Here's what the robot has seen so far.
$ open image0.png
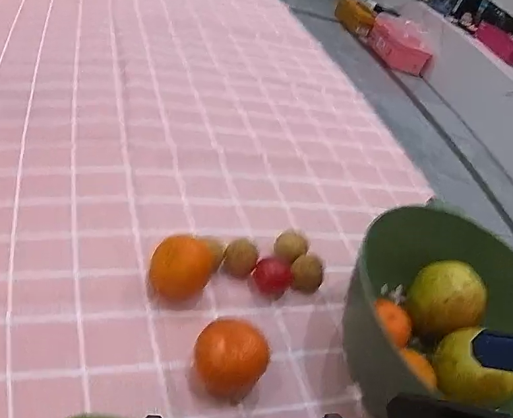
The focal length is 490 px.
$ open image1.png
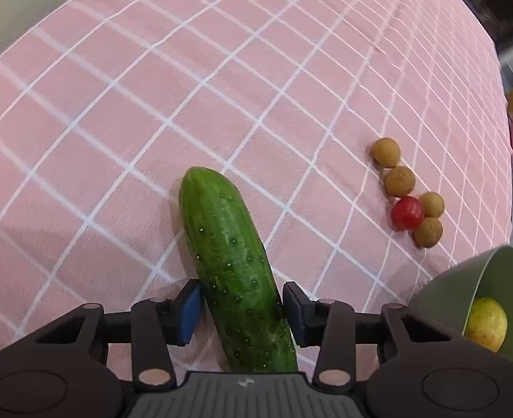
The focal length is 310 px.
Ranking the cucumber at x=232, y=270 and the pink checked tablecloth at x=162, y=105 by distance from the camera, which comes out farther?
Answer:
pink checked tablecloth
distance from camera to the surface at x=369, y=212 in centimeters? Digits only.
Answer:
23.0
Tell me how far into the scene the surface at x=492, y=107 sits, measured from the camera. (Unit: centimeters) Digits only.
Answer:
42.7
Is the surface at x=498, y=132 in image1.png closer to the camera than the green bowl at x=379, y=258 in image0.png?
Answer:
No.
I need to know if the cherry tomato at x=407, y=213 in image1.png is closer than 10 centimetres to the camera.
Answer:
No.
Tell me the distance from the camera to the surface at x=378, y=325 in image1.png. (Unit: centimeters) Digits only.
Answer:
9.0
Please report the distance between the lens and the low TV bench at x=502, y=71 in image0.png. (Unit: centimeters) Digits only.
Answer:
172.5
